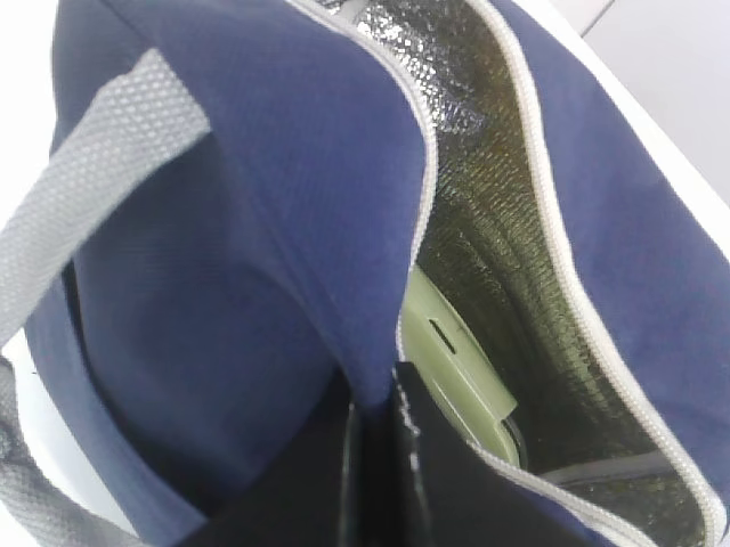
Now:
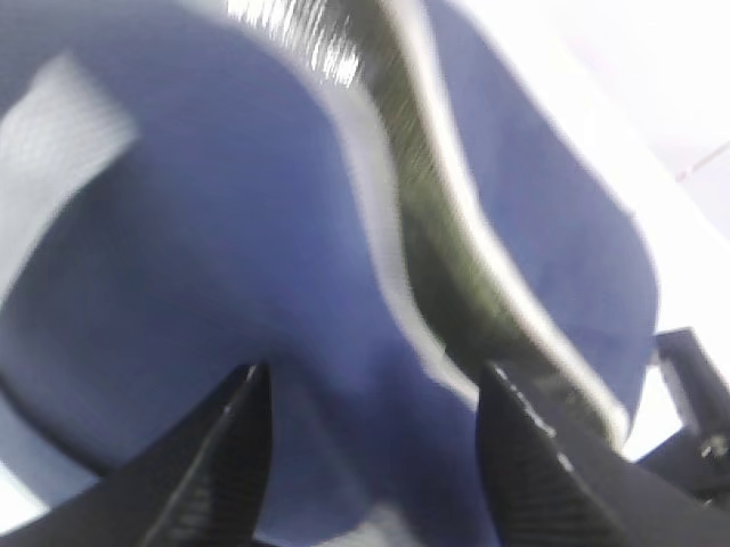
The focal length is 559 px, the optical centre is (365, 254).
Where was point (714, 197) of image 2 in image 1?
out of view
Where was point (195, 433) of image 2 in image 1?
on the gripper
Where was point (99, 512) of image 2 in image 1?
on the gripper
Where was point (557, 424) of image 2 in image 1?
on the gripper
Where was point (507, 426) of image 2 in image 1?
on the gripper
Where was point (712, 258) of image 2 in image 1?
out of view
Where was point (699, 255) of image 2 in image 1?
out of view
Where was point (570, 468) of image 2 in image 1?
on the gripper
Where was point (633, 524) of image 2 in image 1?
on the gripper
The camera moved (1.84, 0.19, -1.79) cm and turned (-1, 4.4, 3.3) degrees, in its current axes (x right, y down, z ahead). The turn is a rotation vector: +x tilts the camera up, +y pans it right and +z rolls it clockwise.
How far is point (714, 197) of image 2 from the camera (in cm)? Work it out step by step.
Match in image 1: out of view, so can't triangulate
Estimated depth ~ 71.6 cm
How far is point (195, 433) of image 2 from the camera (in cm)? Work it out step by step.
Match in image 1: it moves with the camera, so can't triangulate
Estimated depth ~ 9.4 cm
